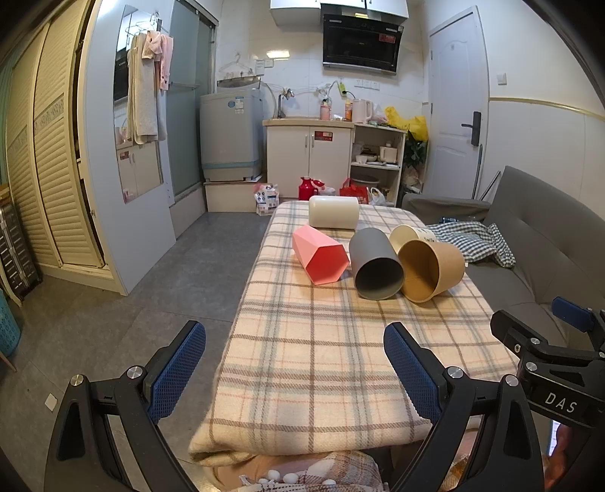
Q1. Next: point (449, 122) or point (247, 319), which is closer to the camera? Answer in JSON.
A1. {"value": "point (247, 319)"}

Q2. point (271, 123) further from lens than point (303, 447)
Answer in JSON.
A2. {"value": true}

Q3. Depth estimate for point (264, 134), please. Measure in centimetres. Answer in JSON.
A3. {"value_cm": 188}

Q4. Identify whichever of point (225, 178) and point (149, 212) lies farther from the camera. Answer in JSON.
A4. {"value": "point (225, 178)"}

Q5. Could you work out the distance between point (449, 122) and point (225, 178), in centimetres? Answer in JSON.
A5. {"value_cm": 198}

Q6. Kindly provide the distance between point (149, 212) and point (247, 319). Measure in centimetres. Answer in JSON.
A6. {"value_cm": 126}

